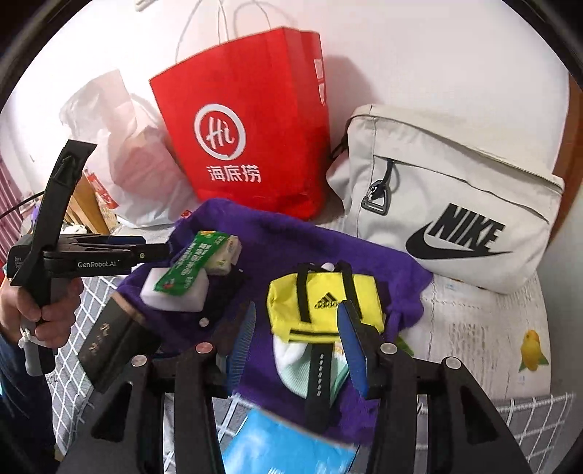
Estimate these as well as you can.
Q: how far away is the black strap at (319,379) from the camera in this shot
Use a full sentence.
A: Seen from the camera, the black strap at (319,379) lies at a depth of 0.176 m.
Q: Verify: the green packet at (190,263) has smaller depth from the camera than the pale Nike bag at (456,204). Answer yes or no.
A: No.
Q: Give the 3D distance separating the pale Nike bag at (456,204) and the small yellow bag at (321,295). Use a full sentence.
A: distance from the pale Nike bag at (456,204) to the small yellow bag at (321,295) is roughly 0.174 m
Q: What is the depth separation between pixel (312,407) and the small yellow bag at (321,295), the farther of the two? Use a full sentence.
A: How much farther the small yellow bag at (321,295) is than pixel (312,407) from the camera: 0.065 m.
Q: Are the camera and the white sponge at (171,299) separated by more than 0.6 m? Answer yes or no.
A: No.
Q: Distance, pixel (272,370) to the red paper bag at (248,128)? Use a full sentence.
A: The straight-line distance between pixel (272,370) and the red paper bag at (248,128) is 0.272 m.
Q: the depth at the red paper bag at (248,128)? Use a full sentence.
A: From the viewpoint of this photo, the red paper bag at (248,128) is 0.239 m away.
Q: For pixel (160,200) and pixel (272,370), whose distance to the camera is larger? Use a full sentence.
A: Between pixel (272,370) and pixel (160,200), the one that lies farther from the camera is pixel (160,200).
